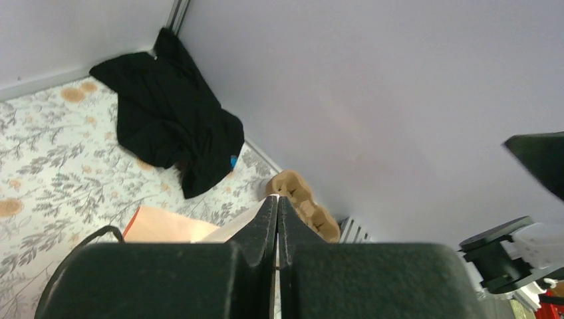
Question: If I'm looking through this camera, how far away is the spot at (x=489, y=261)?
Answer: 19.1 inches.

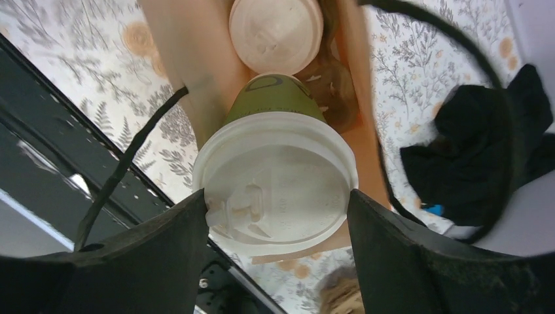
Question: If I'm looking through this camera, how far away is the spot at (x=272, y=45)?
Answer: 10.7 inches.

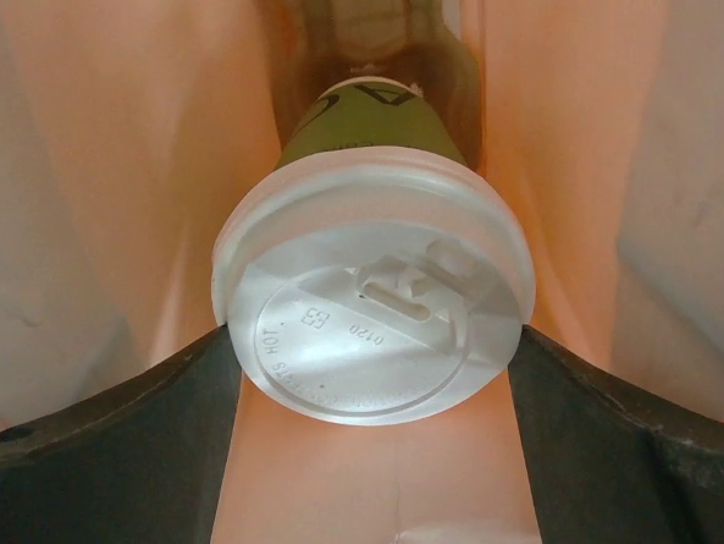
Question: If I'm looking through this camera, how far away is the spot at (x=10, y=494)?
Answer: 2.2 inches.

